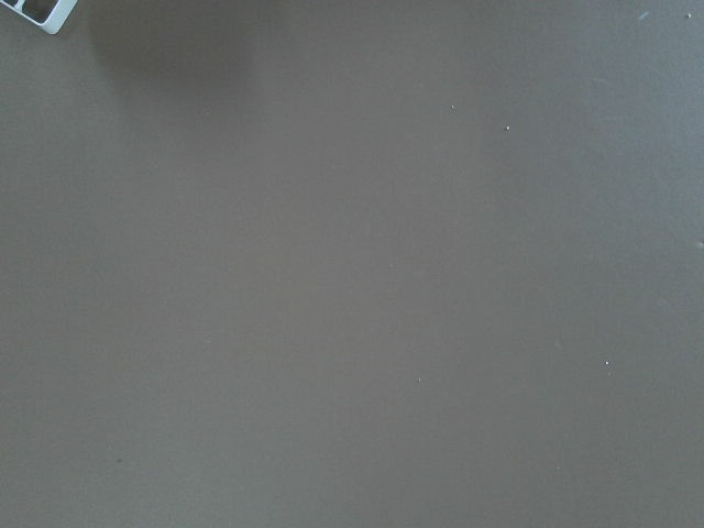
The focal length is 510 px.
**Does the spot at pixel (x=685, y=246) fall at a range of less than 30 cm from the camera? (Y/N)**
N

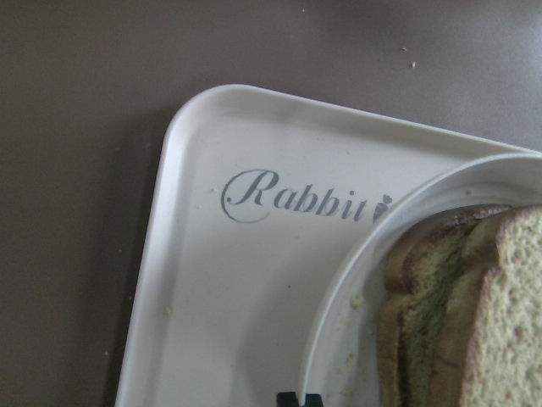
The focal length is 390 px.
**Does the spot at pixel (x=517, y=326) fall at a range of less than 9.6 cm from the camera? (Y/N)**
N

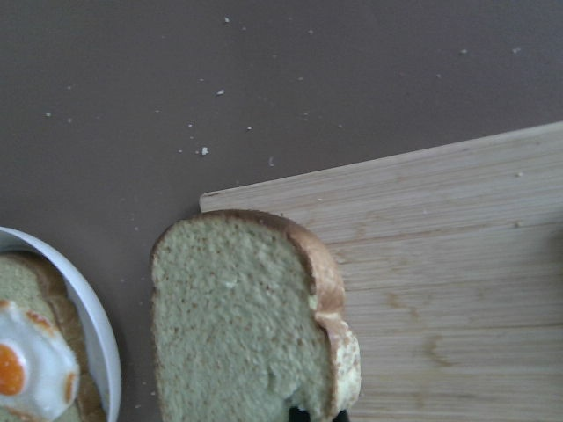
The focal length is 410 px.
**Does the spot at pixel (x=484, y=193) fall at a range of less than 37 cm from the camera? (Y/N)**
Y

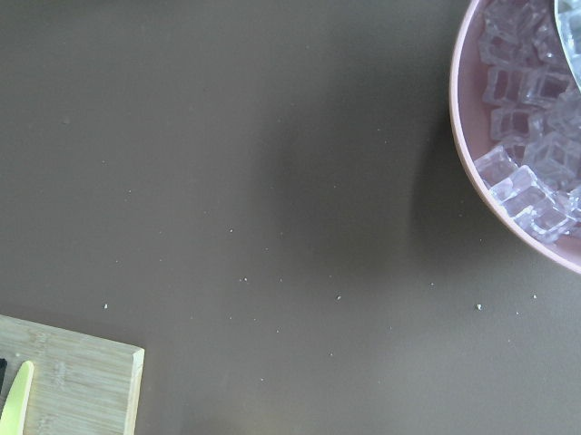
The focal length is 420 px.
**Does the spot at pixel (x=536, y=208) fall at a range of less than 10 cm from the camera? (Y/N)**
N

